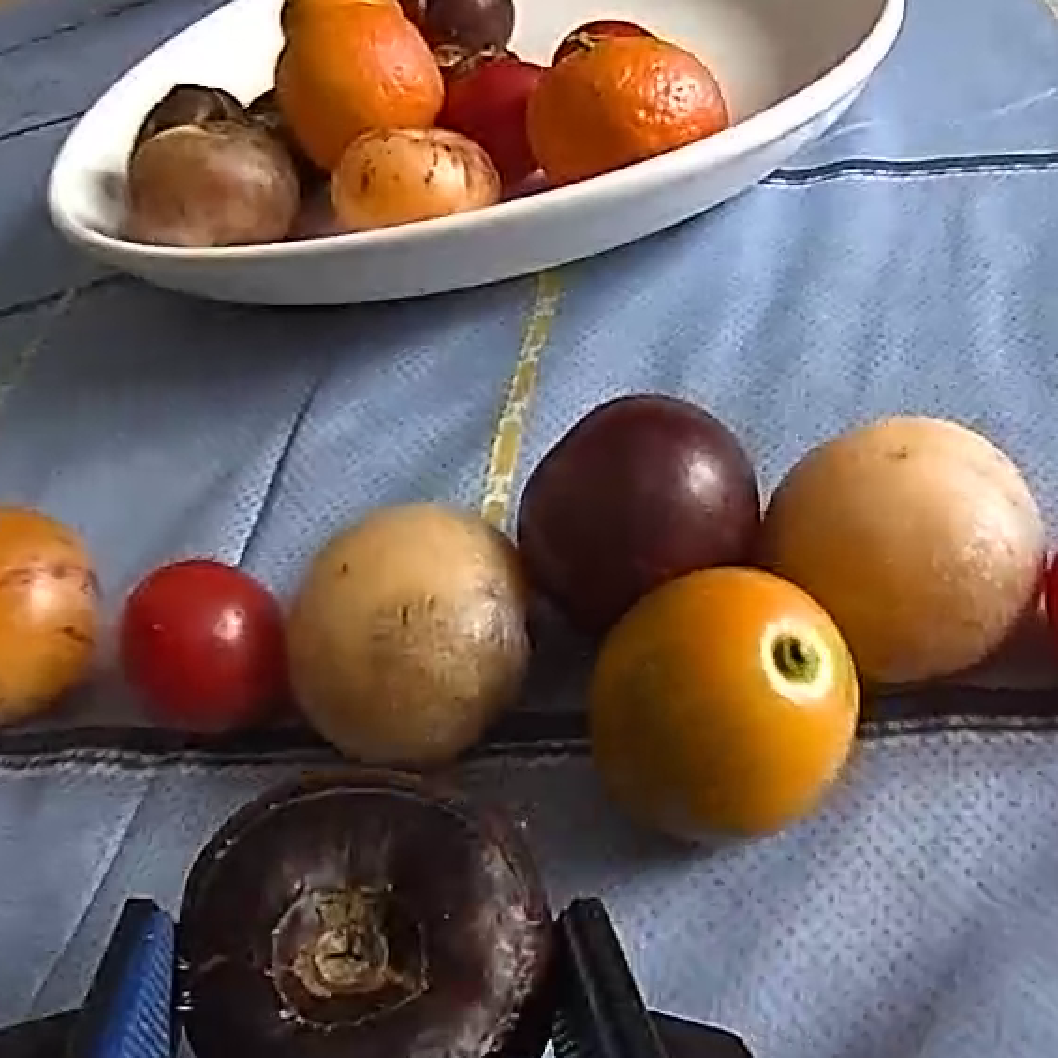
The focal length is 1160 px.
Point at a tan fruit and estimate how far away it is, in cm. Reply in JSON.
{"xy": [407, 635], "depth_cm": 17.1}
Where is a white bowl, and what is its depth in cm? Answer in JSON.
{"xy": [809, 12], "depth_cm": 29.0}
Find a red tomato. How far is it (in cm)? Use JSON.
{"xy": [199, 646], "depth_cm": 19.2}
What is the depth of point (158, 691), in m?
0.196
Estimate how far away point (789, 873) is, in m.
0.152
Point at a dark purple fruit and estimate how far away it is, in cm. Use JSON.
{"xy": [366, 963], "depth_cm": 11.5}
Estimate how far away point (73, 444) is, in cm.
28.6
